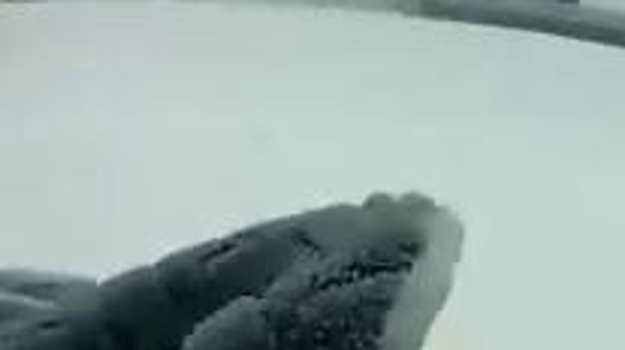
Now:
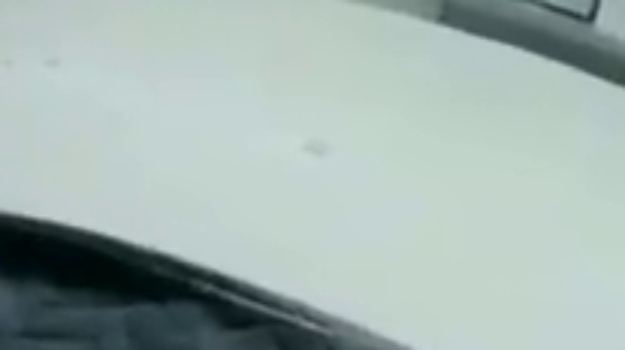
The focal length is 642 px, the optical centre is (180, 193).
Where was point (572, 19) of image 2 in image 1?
[554, 0]
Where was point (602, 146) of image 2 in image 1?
[595, 97]
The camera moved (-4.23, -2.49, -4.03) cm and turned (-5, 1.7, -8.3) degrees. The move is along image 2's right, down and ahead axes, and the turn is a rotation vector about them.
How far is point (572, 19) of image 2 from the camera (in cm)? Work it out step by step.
Match in image 1: (554, 0)
Lens distortion: too large to triangulate
Depth ≈ 171.0 cm
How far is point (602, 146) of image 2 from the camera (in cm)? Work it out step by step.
Match in image 1: (595, 97)
Lens distortion: too large to triangulate
Depth ≈ 48.3 cm
